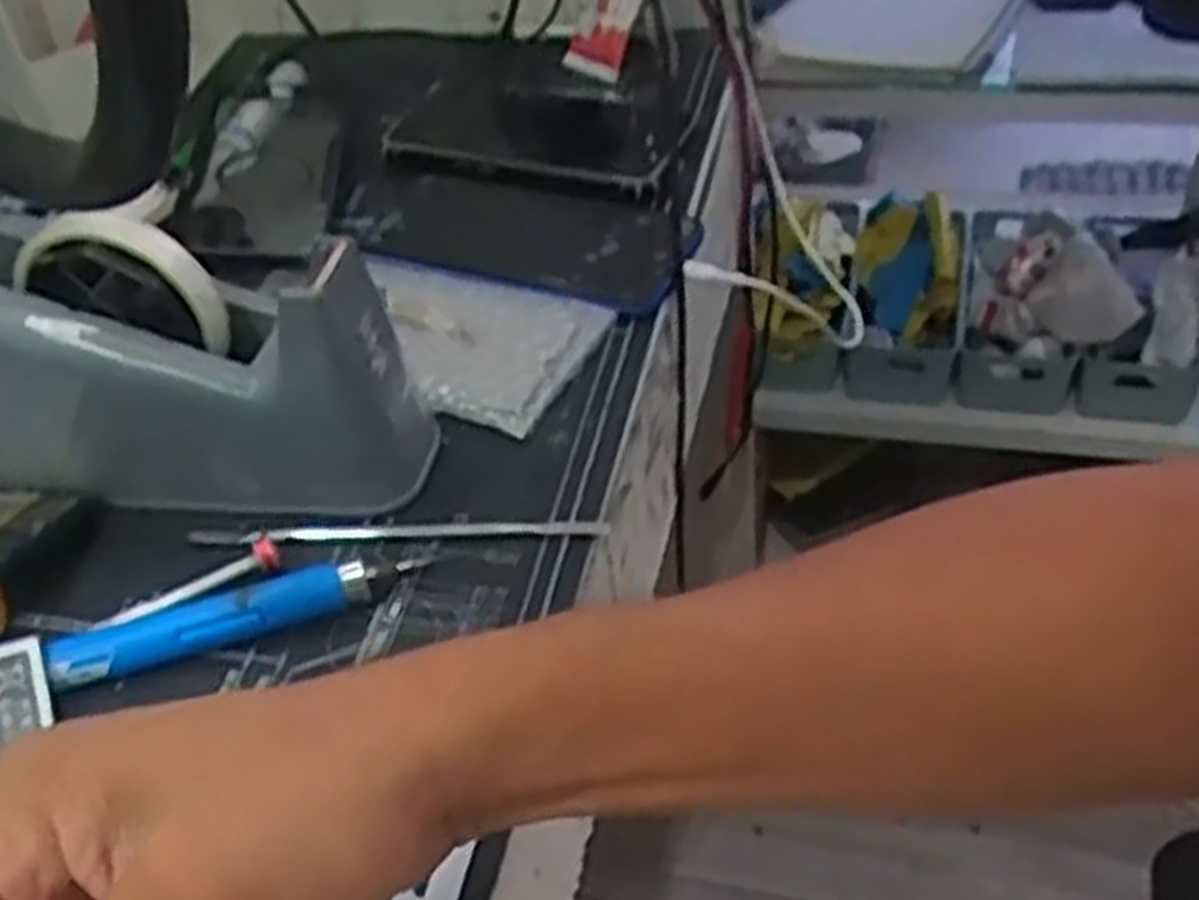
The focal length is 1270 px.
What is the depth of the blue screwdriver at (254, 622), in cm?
46.8
